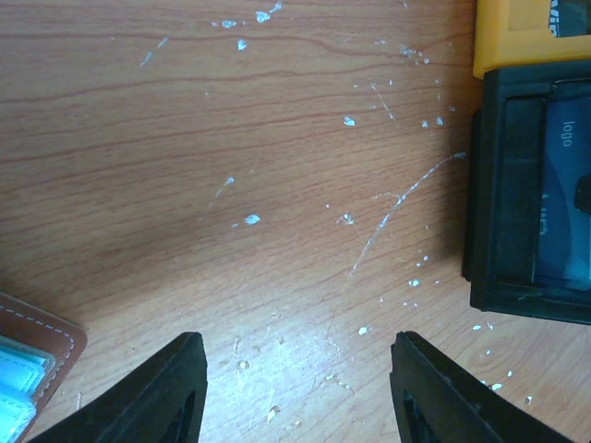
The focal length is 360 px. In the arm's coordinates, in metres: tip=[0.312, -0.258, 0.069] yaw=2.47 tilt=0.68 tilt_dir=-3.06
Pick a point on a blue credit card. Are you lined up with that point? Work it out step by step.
Blue credit card: pixel (563, 260)
Going straight down, the gripper lands at: (225, 311)
Offset right in the picture ≈ 0.144 m
Offset up in the picture ≈ 0.018 m
Picture right, in the arm's axes = (cos(yaw), sin(yaw)) = (cos(2.47), sin(2.47)) = (-0.783, 0.622)
Picture up, in the arm's axes = (-sin(yaw), cos(yaw)) = (-0.622, -0.783)
Move = offset right × picture right + offset up × picture up = 0.144 × (-0.783, 0.622) + 0.018 × (-0.622, -0.783) = (-0.124, 0.075) m
New position = tip + move = (0.312, -0.258) + (-0.124, 0.075) = (0.188, -0.183) m
Distance to move = √((-0.124)² + 0.075²) = 0.145 m
Lined up (within 0.02 m)? 0.145 ≥ 0.02, so no
